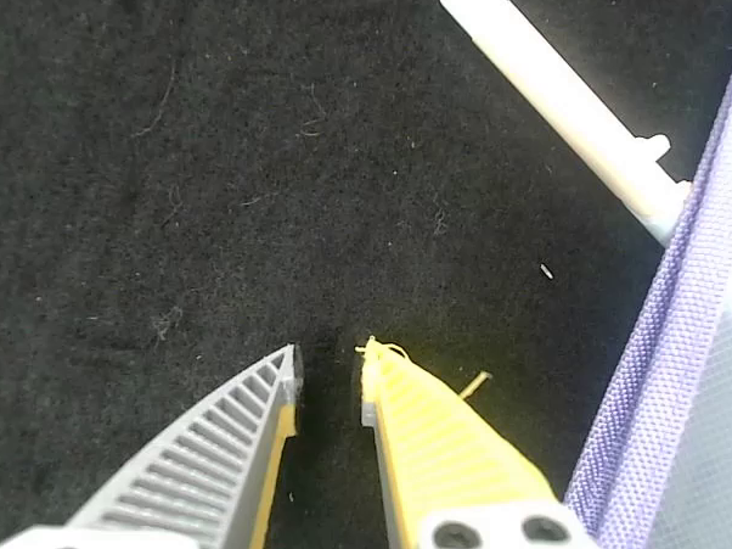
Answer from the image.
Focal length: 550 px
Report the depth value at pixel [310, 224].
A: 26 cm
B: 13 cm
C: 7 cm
B
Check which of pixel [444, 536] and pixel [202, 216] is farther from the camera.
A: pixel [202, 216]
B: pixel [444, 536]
A
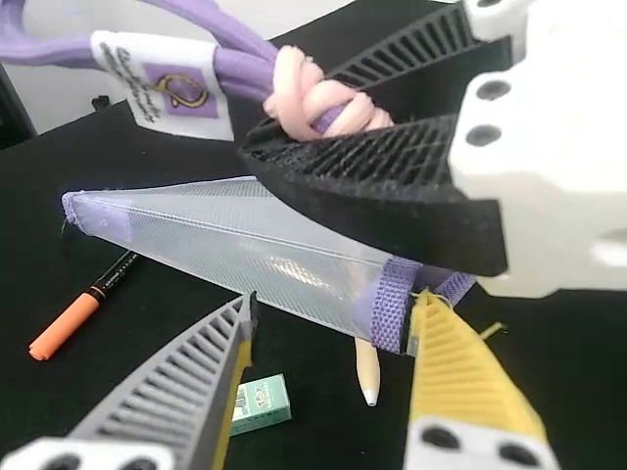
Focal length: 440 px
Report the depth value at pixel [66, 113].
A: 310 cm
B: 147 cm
B
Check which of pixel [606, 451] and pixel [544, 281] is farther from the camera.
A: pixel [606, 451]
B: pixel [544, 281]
A
